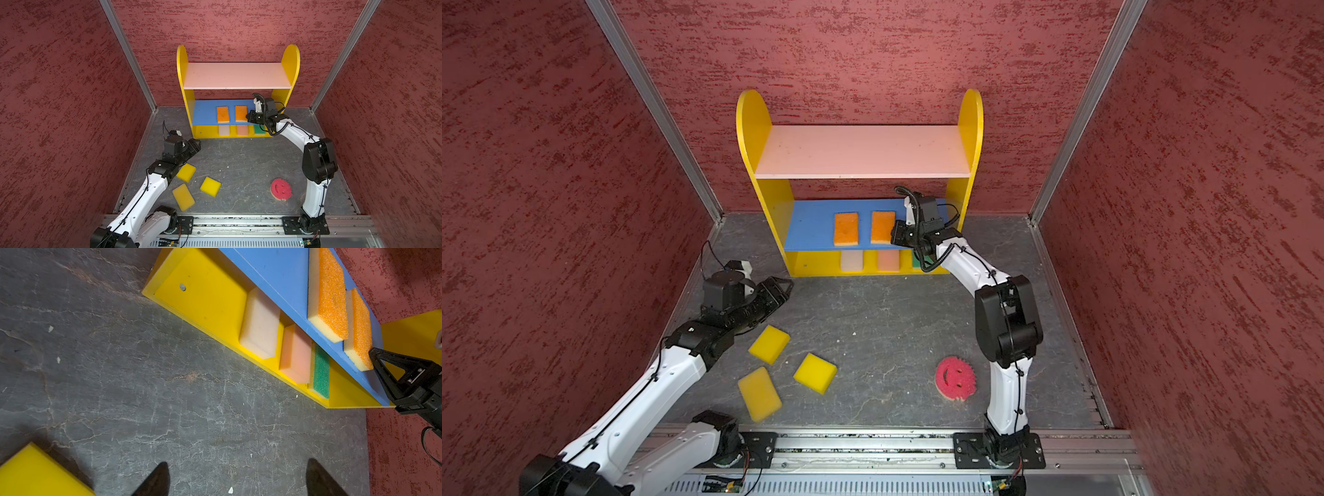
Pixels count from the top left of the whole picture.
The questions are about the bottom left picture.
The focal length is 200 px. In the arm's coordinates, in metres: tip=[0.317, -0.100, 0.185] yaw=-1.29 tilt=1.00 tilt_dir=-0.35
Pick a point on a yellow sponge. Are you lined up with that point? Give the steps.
Yellow sponge: pixel (18, 491)
Spot straight below the gripper: (127, 442)
Gap right in the image ≈ -0.077 m
Gap up in the image ≈ -0.025 m
Image right, in the arm's axes = (cos(yaw), sin(yaw)) = (cos(-1.29), sin(-1.29)) = (0.277, -0.961)
Image up, in the arm's axes = (-sin(yaw), cos(yaw)) = (0.961, 0.277)
Move = gap right × image right + gap up × image up = -0.077 × (0.277, -0.961) + (-0.025) × (0.961, 0.277) = (-0.045, 0.067) m
Target = tip + move = (0.317, -0.100) + (-0.045, 0.067) = (0.272, -0.033) m
Length of the move = √((-0.045)² + 0.067²) = 0.081 m
Lined up (within 0.02 m)? 0.081 ≥ 0.02, so no
